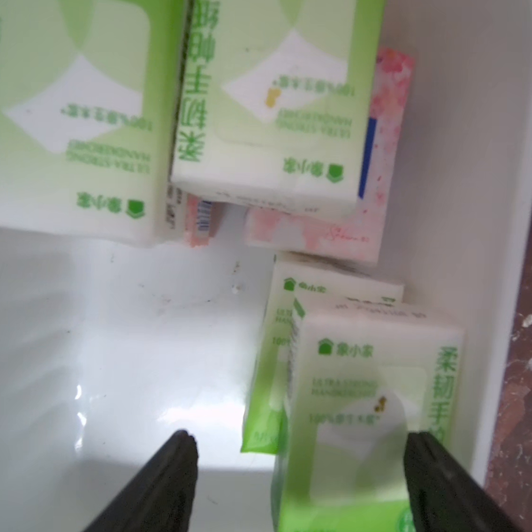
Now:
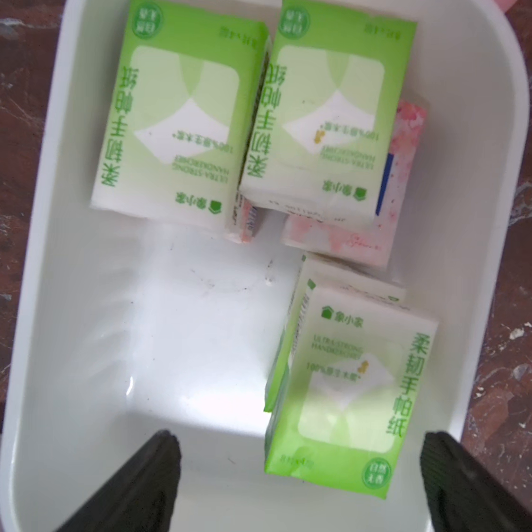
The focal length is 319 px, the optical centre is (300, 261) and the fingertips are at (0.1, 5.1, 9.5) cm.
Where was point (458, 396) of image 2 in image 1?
[483, 407]
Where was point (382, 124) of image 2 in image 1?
[359, 74]
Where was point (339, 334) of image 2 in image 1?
[345, 371]
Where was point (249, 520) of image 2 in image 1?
out of view
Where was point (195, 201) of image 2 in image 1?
[105, 204]
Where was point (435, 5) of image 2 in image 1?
out of view
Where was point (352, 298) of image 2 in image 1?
[353, 320]
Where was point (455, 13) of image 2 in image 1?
out of view
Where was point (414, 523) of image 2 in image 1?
out of view
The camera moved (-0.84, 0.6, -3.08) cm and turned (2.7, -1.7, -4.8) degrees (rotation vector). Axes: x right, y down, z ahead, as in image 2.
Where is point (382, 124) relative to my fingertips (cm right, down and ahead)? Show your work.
In image 1: (359, 74)
Lens distortion: small
Without the rotation = (359, 74) rotated by (-2.7, 1.7, 4.8) degrees = (382, 98)
Shift in y = 98 - 124 = -26 px
Pixels from centre = 98 - 261 = -163 px
Depth = (focal length * move down - pixels from centre * move ahead) / shift = (319 * 0.6 - (-163) * (-3.08)) / (-26) = (191.4 - 502.04) / (-26) = -310.64 / (-26) = 11.9 cm
Right of the camera ≈ 3.1 cm
Down from the camera ≈ -4.8 cm
Offset = (right, down, depth) - fingertips = (3.1, -4.8, 11.9) - (0.1, 5.1, 9.5) = (3.0, -9.9, 2.4) cm
Would closing now pinch that exact spot? no
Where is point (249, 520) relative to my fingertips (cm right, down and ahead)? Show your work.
In image 1: out of view, so can't triangulate
Estimated depth ≈ 16.4 cm
Right of the camera ≈ -2.6 cm
Down from the camera ≈ 12.4 cm
Offset = (right, down, depth) - fingertips = (-2.6, 12.4, 16.4) - (0.1, 5.1, 9.5) = (-2.7, 7.3, 6.9) cm
Would closing now pinch that exact spot? no
